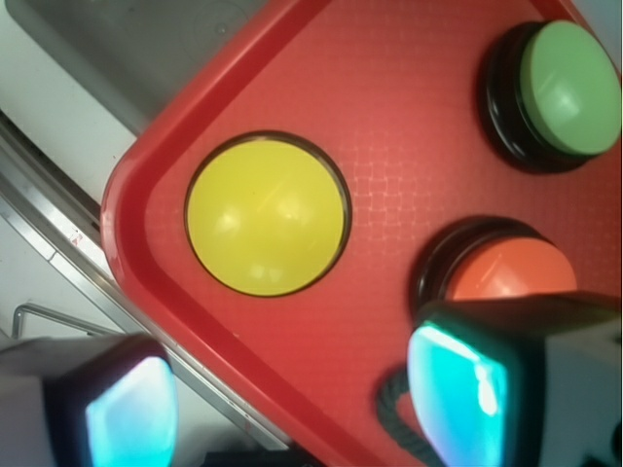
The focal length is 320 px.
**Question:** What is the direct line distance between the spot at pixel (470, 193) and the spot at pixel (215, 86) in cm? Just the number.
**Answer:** 15.0

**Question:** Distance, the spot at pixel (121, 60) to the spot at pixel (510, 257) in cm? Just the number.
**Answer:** 22.9

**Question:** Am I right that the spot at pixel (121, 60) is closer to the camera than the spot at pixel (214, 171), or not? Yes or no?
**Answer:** No

